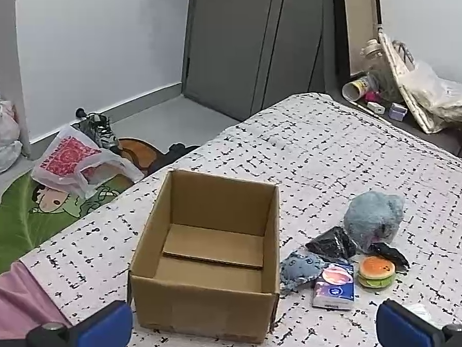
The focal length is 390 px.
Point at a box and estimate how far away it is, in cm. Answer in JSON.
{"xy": [203, 272], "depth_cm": 50.3}
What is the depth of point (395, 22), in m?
1.234
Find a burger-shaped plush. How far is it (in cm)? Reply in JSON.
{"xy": [376, 272], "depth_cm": 49.9}
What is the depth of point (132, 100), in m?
1.696
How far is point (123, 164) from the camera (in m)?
1.306
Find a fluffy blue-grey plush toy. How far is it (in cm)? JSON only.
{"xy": [372, 219], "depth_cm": 54.3}
